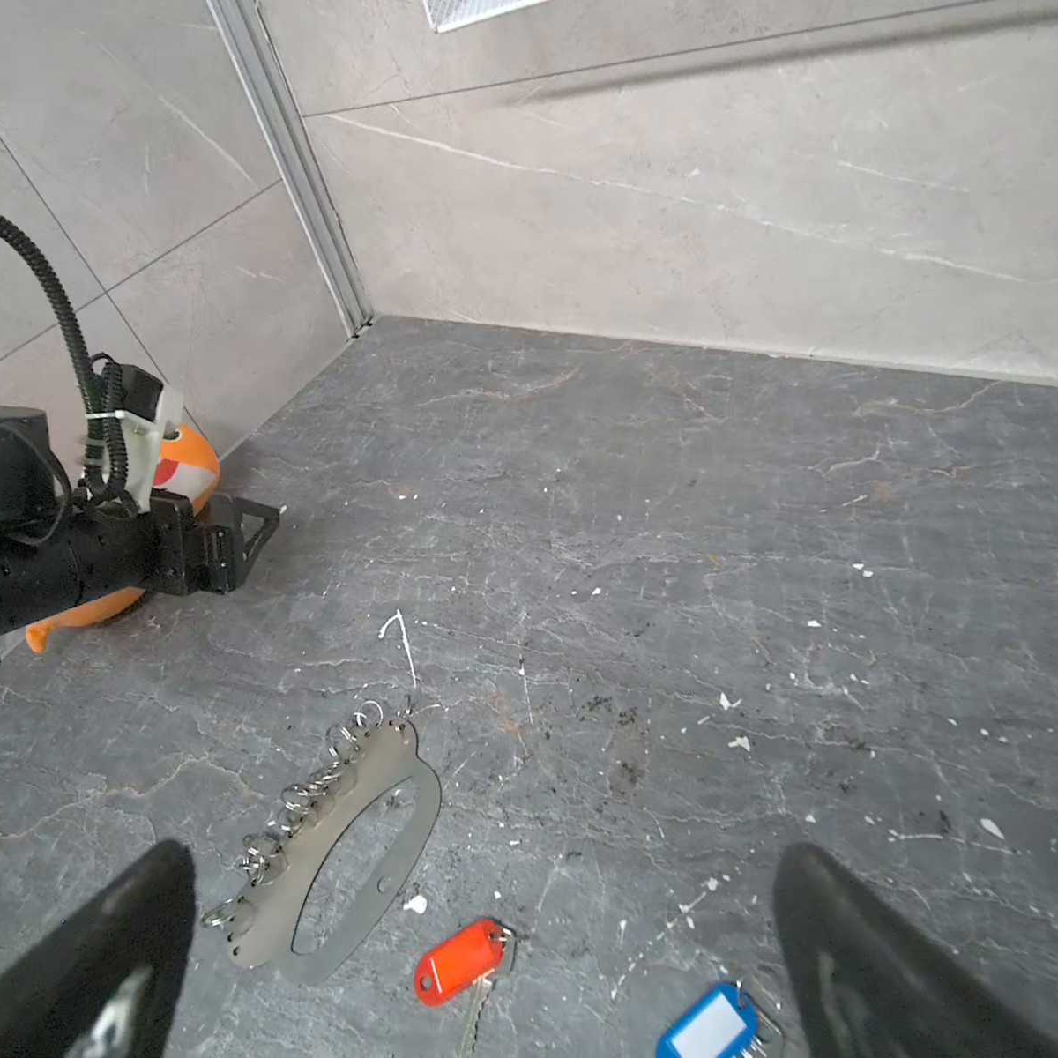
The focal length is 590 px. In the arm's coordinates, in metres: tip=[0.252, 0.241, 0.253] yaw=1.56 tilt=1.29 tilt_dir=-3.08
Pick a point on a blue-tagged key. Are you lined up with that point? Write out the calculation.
Blue-tagged key: pixel (709, 1021)
Spot straight below the gripper: below the image
Offset right in the image: about 0.043 m
Offset up in the image: about 0.014 m
Image right, in the arm's axes = (cos(yaw), sin(yaw)) = (cos(1.56), sin(1.56)) = (0.011, 1.000)
Image up, in the arm's axes = (-sin(yaw), cos(yaw)) = (-1.000, 0.011)
Move = offset right * image right + offset up * image up = 0.043 * (0.011, 1.000) + 0.014 * (-1.000, 0.011) = (-0.014, 0.043) m
Target = tip + move = (0.252, 0.241) + (-0.014, 0.043) = (0.238, 0.284) m
Distance to move = sqrt((-0.014)^2 + 0.043^2) = 0.045 m
Lined up (within 0.02 m)? 0.045 >= 0.02, so no
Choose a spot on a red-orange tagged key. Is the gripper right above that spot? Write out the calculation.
Red-orange tagged key: pixel (462, 962)
Spot straight below the gripper: below the image
Offset right in the image: about -0.070 m
Offset up in the image: about 0.042 m
Image right, in the arm's axes = (cos(yaw), sin(yaw)) = (cos(1.56), sin(1.56)) = (0.011, 1.000)
Image up, in the arm's axes = (-sin(yaw), cos(yaw)) = (-1.000, 0.011)
Move = offset right * image right + offset up * image up = -0.070 * (0.011, 1.000) + 0.042 * (-1.000, 0.011) = (-0.043, -0.070) m
Target = tip + move = (0.252, 0.241) + (-0.043, -0.070) = (0.209, 0.171) m
Distance to move = sqrt((-0.043)^2 + (-0.070)^2) = 0.082 m
Lined up (within 0.02 m)? 0.082 >= 0.02, so no
